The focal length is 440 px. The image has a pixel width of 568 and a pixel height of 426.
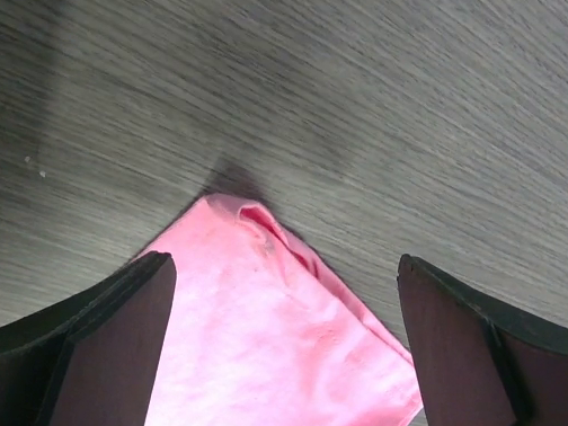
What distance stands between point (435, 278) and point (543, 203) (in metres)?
0.129

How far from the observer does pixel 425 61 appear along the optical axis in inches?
6.24

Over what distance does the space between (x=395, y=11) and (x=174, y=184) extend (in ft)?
0.322

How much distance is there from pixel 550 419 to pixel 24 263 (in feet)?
0.560

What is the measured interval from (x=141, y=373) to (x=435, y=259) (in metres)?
0.145

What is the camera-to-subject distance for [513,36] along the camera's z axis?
0.160 meters

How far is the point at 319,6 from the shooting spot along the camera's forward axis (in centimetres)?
14.2

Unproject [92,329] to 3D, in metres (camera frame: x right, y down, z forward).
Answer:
(-0.037, 0.023, 0.086)

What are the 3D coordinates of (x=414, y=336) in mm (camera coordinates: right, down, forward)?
(37, 35, 126)

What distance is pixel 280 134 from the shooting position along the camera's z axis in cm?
16.2

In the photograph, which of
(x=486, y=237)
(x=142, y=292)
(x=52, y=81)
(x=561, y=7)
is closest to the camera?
(x=142, y=292)

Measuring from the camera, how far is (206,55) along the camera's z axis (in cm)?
14.3

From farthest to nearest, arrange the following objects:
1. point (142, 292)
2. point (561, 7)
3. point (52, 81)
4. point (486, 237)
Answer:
1. point (486, 237)
2. point (561, 7)
3. point (52, 81)
4. point (142, 292)

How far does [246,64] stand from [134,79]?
0.036 m

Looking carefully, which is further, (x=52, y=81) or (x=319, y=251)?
(x=319, y=251)

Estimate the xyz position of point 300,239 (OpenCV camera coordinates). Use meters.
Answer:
(0.007, 0.011, 0.186)

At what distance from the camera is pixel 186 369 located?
208mm

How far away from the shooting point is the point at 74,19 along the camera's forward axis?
5.13 inches

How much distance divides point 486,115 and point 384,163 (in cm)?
4.5

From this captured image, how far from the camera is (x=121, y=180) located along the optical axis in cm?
15.8

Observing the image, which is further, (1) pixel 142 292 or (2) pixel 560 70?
(2) pixel 560 70

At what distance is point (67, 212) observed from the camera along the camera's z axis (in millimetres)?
160

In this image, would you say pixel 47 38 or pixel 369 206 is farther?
pixel 369 206
